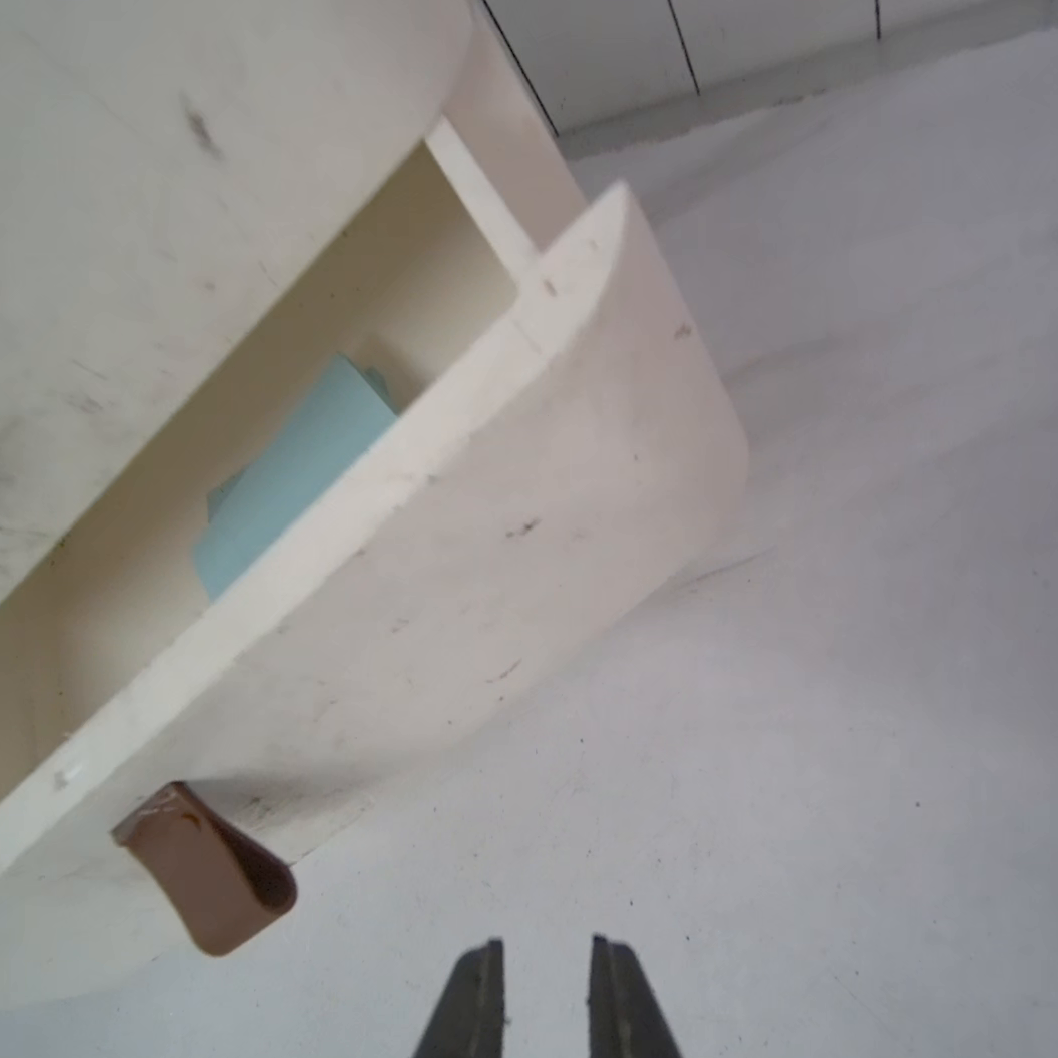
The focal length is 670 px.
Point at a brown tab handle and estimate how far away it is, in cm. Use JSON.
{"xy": [225, 881], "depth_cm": 13.4}
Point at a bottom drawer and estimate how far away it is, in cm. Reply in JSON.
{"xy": [553, 476], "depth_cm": 11.5}
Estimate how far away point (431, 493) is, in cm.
10.4
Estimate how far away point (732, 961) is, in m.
0.199
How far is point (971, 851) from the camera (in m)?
0.179
